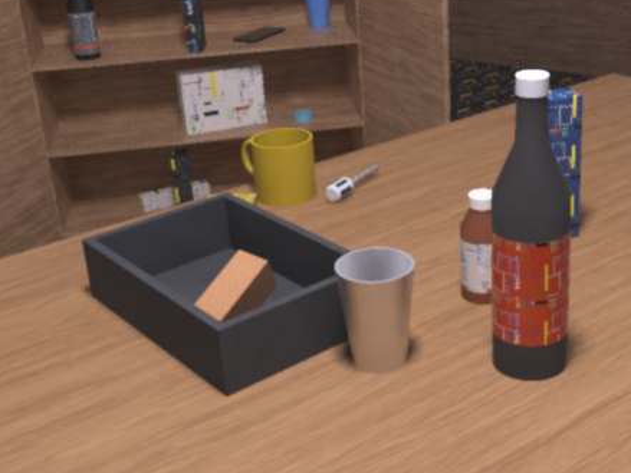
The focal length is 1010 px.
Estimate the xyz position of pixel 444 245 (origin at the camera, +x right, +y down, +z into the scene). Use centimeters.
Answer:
(16.6, 1.1, 128.5)

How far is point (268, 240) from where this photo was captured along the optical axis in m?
1.24

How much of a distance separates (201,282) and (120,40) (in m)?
1.65

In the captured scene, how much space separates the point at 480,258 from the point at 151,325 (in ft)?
1.20

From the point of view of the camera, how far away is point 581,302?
1121mm

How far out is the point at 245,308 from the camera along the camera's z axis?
1.09 meters

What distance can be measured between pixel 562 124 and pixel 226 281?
452mm

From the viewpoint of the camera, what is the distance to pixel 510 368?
99.1 centimetres

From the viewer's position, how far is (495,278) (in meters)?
0.97

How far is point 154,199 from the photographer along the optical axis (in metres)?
2.79

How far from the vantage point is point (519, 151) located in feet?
3.00

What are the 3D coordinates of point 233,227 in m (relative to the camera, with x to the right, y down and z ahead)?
(-0.104, -0.011, 1.297)

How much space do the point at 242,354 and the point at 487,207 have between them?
31.4 cm

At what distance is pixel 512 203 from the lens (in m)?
0.92

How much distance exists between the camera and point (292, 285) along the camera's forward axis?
3.970 ft

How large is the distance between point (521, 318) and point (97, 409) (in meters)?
0.42

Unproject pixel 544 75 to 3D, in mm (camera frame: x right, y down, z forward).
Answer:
(206, -145, 892)
